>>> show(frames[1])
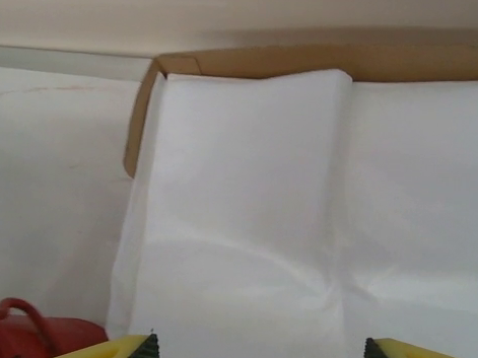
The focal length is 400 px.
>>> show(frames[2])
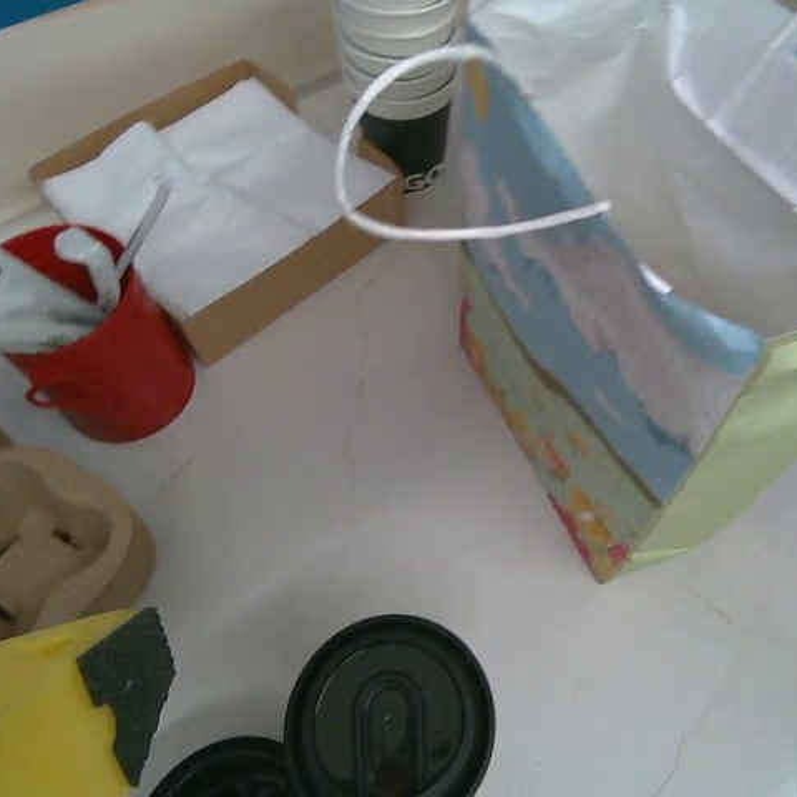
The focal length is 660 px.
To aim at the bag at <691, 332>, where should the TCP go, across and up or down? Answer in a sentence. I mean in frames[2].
In its own frame, the gripper should go toward the bag at <691, 332> by 6.5 centimeters right and 0.2 centimeters up.
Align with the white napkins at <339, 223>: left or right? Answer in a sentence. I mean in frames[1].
In the photo, the white napkins at <339, 223> are found to the right of the gripper.
